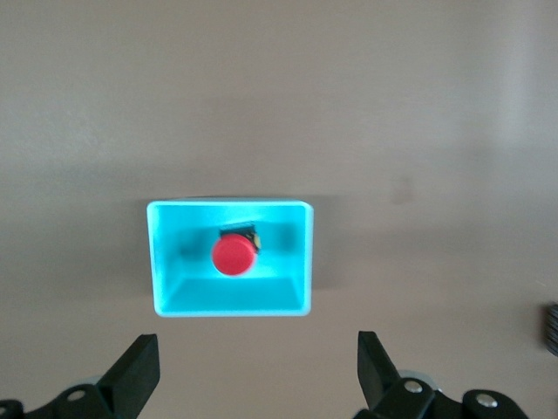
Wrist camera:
How far past the fingertips, in the pointing direction, is the red button @ (x=233, y=255)?
A) 37mm B) 70mm C) 131mm D) 20mm
C
how far in front of the tool tip is the cyan box @ (x=190, y=288), along the approach
A) 105mm B) 352mm C) 192mm
C
Determine the left-right offset of the cyan box @ (x=190, y=288) from the fingertips.
A) 87mm left B) 87mm right
A
Sideways and up-down adjustment to point the claw at the red button @ (x=233, y=255)?
A) 32mm left and 14mm up B) 32mm right and 14mm up
A
